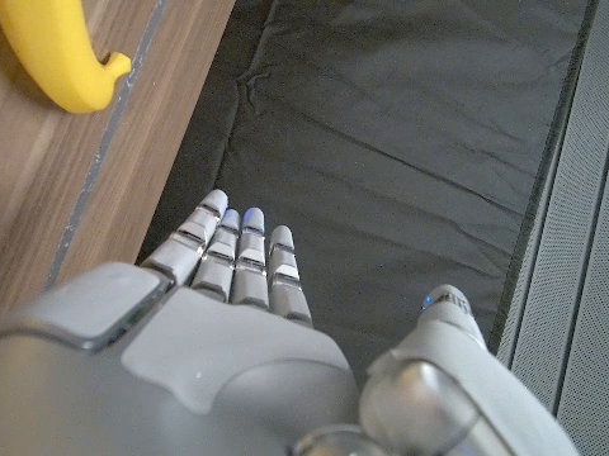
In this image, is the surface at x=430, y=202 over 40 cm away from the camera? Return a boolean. True
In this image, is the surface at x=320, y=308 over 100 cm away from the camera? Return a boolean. False
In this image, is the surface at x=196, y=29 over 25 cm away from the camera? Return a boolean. True
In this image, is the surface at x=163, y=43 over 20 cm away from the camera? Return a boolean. True
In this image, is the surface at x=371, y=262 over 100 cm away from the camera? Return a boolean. False
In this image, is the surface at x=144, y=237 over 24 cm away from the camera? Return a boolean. True
